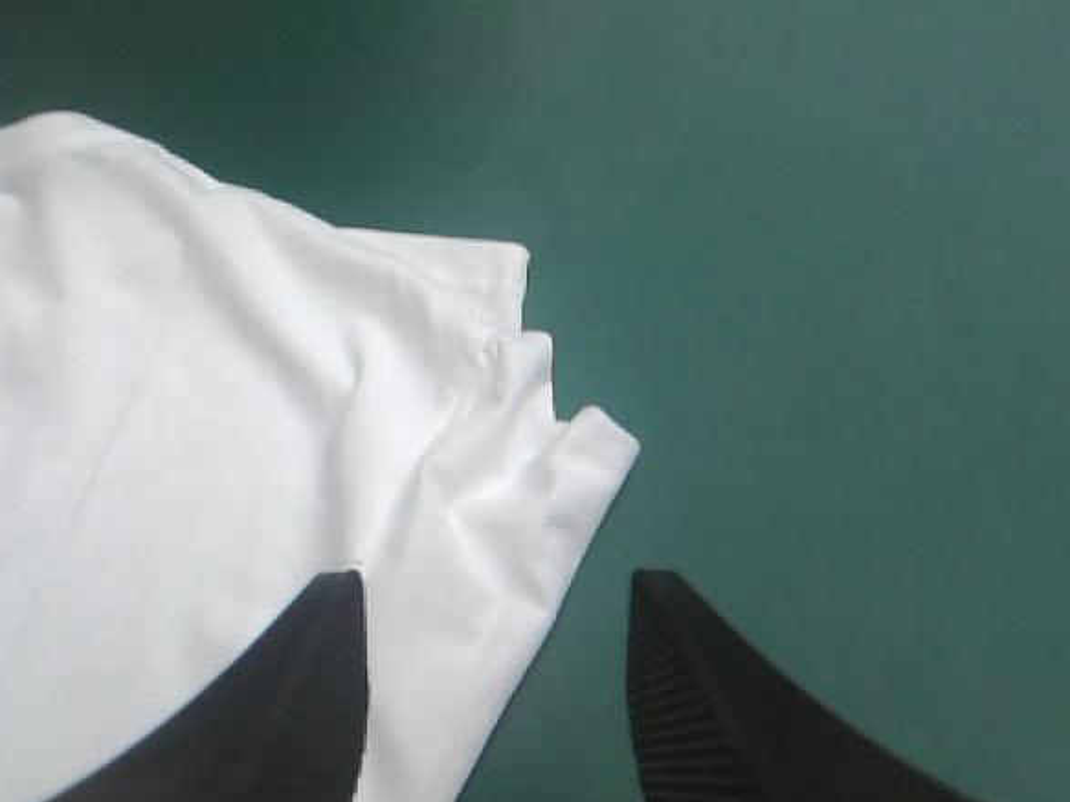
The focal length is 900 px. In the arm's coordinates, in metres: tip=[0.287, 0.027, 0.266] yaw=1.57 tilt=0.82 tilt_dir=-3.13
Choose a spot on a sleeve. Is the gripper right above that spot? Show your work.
Sleeve: pixel (584, 459)
Spot straight below the gripper: (482, 760)
Gap right in the image: about 0.036 m
Gap up in the image: about 0.103 m
Image right, in the arm's axes = (cos(yaw), sin(yaw)) = (cos(1.57), sin(1.57)) = (0.001, 1.000)
Image up, in the arm's axes = (-sin(yaw), cos(yaw)) = (-1.000, 0.001)
Move = gap right * image right + gap up * image up = 0.036 * (0.001, 1.000) + 0.103 * (-1.000, 0.001) = (-0.103, 0.036) m
Target = tip + move = (0.287, 0.027) + (-0.103, 0.036) = (0.184, 0.063) m
Length of the move = sqrt((-0.103)^2 + 0.036^2) = 0.109 m
Lined up (within 0.02 m)? 0.109 >= 0.02, so no
